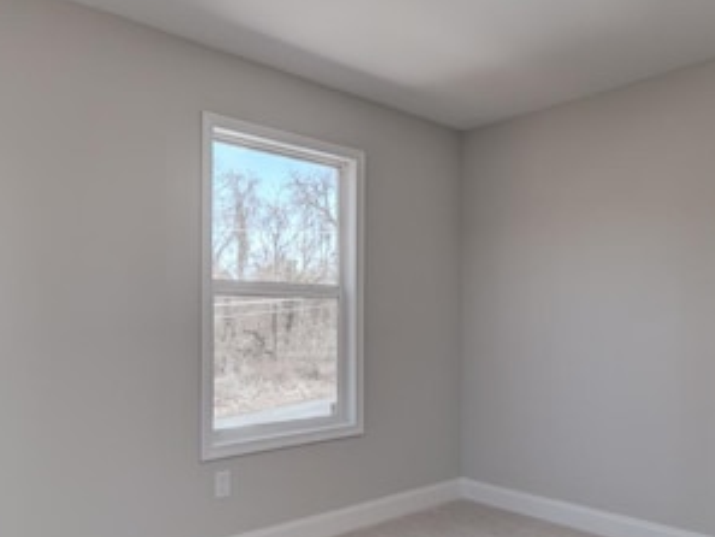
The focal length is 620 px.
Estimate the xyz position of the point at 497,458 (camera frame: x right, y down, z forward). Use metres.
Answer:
(0.93, 1.28, 4.04)

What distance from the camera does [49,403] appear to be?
8.27ft

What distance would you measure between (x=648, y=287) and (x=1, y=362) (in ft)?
10.4

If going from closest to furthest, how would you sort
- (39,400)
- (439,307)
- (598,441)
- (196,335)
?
1. (39,400)
2. (196,335)
3. (598,441)
4. (439,307)

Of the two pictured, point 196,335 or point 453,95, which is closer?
point 196,335

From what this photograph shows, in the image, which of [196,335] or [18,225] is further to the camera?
[196,335]

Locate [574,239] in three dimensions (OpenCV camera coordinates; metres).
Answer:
(1.30, -0.15, 3.76)

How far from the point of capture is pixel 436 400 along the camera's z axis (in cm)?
415

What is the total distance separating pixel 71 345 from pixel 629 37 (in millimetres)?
2853

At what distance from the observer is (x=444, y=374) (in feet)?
13.8

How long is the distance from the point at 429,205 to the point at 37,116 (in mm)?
2416

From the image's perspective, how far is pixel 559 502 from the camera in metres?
3.66

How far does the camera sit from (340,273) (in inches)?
147

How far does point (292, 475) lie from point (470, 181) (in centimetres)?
231

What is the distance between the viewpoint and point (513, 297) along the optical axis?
4038mm

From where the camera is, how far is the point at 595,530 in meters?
3.45

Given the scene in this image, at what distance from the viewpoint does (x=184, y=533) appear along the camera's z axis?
2856mm

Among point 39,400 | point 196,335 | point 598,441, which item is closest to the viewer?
point 39,400

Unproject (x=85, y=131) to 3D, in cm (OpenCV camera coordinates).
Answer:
(-115, -56, 272)

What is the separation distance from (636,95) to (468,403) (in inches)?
85.0

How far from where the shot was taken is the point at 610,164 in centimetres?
361

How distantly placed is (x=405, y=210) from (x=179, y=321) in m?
1.73

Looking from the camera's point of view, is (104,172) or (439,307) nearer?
(104,172)
